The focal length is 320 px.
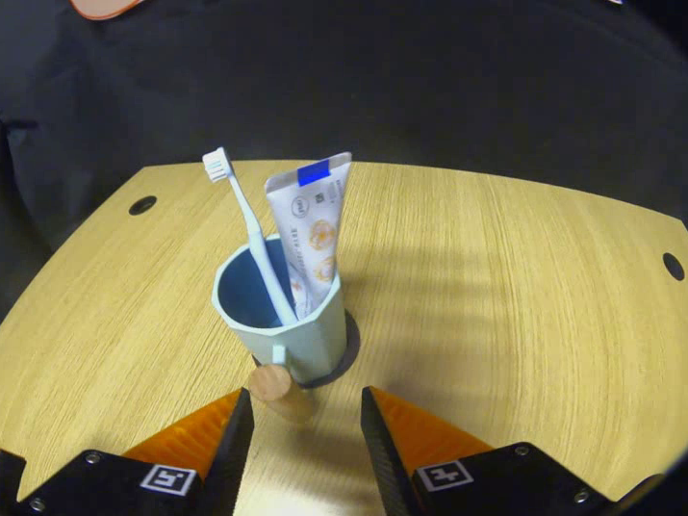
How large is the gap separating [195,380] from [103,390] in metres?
0.112

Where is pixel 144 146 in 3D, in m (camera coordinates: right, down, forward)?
(-0.369, -0.246, 0.459)

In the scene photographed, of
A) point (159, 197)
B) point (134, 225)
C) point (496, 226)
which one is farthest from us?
point (159, 197)

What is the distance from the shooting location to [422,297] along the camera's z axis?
27.5 cm

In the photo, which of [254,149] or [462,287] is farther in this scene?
[254,149]

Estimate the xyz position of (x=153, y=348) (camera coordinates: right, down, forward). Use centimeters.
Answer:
(-18.2, 10.1, 24.5)

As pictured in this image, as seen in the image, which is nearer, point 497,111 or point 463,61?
point 463,61

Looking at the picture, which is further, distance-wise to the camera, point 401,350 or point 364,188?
point 364,188

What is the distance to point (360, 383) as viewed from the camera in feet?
0.725

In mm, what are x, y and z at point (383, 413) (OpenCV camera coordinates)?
(19, 75, 116)

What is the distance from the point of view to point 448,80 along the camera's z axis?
0.930 feet

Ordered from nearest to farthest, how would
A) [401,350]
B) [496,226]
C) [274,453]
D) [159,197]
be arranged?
[274,453]
[401,350]
[496,226]
[159,197]

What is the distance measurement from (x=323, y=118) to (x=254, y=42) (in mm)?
151

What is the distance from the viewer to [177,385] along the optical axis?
21.8cm

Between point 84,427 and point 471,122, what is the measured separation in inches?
22.97

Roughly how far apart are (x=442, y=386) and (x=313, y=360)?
0.107m

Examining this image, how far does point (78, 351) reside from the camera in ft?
0.773

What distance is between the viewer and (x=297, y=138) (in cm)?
41.1

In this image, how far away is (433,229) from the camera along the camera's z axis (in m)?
0.338

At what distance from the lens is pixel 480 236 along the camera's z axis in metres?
0.325

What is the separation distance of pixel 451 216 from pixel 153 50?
0.479 meters

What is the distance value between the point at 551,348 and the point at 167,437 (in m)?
0.292

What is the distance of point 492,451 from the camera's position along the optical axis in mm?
73
